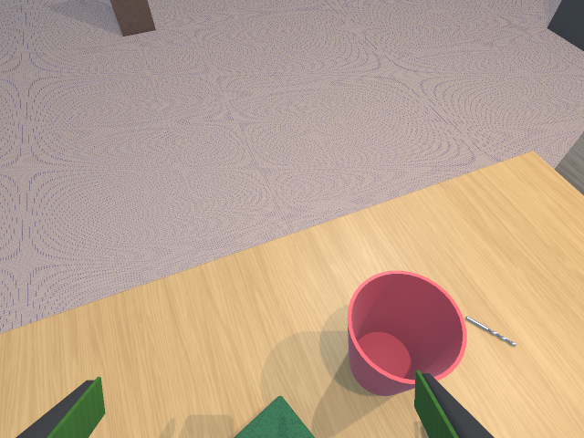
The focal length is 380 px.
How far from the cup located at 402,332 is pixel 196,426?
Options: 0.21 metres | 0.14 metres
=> 0.21 metres
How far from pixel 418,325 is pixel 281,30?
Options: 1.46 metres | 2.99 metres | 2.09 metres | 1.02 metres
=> 2.09 metres
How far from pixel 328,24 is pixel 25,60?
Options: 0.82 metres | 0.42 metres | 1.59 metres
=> 1.59 metres
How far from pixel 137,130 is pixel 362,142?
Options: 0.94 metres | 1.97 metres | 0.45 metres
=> 0.94 metres
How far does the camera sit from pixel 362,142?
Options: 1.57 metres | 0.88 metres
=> 1.57 metres
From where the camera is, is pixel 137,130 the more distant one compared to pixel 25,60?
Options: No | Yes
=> No
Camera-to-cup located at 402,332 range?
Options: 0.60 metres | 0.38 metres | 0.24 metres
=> 0.38 metres
